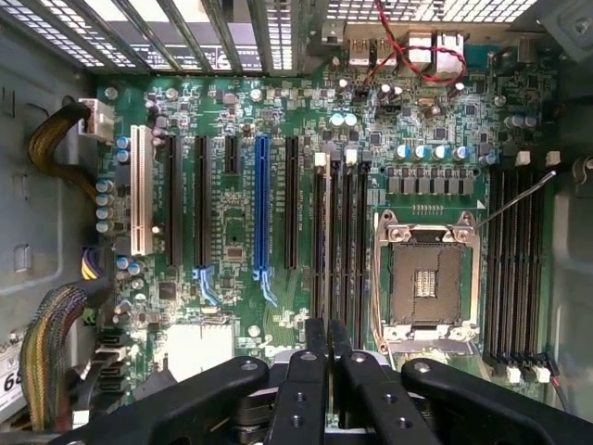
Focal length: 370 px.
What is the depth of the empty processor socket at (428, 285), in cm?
26.2
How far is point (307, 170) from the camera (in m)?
0.251
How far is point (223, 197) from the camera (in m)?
0.252
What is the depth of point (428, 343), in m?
0.254
